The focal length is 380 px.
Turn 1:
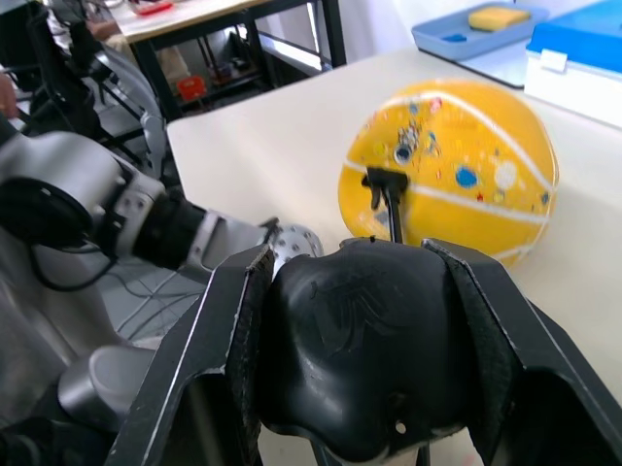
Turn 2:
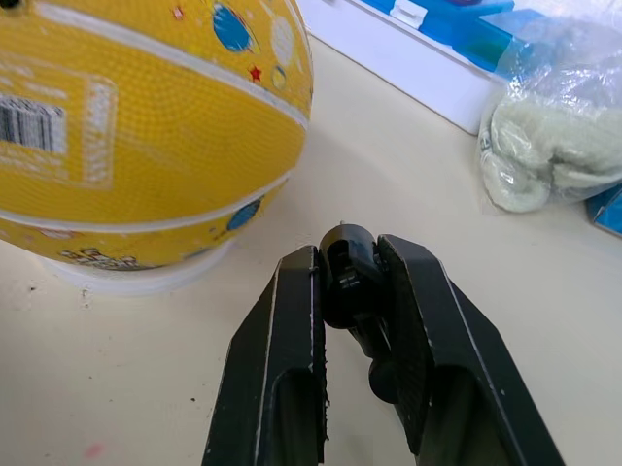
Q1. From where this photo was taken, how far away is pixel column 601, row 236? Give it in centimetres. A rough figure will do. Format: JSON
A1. {"result_cm": 35}

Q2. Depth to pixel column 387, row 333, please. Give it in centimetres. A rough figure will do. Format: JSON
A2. {"result_cm": 9}

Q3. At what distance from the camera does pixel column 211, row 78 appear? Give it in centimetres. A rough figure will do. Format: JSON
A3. {"result_cm": 10}

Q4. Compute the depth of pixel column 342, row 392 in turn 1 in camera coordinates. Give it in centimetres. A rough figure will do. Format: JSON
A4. {"result_cm": 6}

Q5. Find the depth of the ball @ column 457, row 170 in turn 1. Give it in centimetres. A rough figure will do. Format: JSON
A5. {"result_cm": 25}

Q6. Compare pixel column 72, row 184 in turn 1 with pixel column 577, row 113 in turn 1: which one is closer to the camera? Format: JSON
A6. {"result": "pixel column 72, row 184 in turn 1"}

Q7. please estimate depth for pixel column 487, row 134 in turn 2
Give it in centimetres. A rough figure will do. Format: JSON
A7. {"result_cm": 35}

